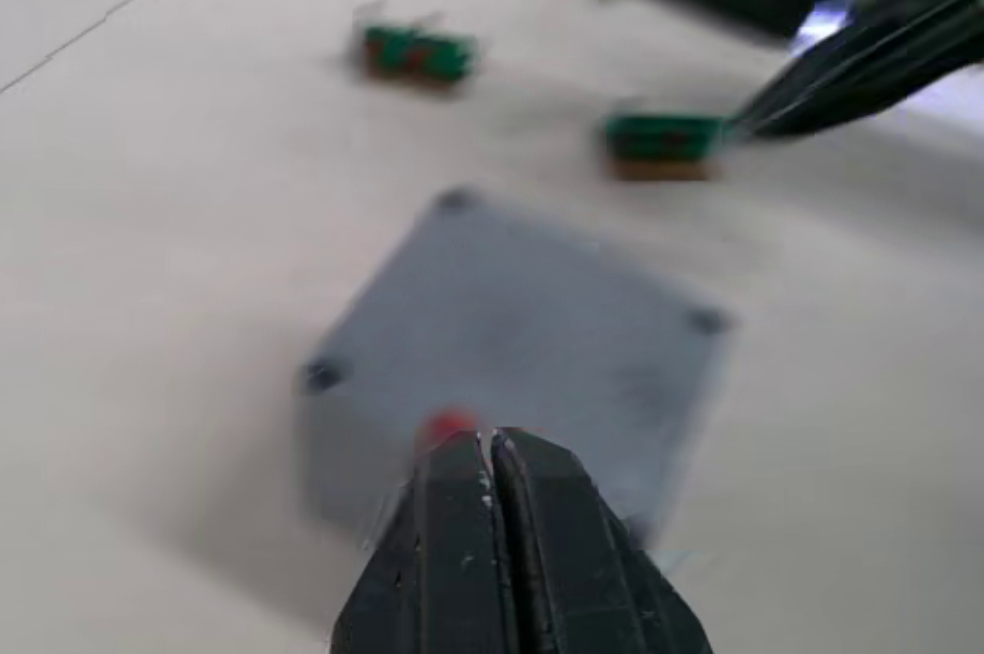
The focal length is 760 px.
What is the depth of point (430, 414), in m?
0.153
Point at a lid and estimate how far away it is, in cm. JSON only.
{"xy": [542, 329], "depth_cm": 17.1}
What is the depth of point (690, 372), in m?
0.171
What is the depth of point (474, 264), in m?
0.181
